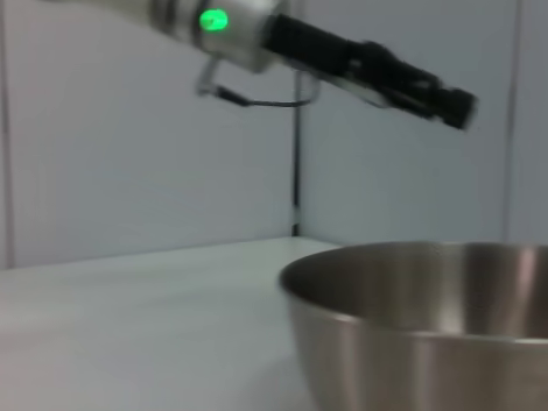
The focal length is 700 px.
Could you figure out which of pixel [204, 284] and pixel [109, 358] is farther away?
pixel [204, 284]
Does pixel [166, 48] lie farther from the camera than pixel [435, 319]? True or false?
True
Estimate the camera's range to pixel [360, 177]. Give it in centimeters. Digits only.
92.9
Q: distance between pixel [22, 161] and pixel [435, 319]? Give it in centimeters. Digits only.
55.2
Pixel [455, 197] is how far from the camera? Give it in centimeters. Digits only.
78.8
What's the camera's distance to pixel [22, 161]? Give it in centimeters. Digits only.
82.4
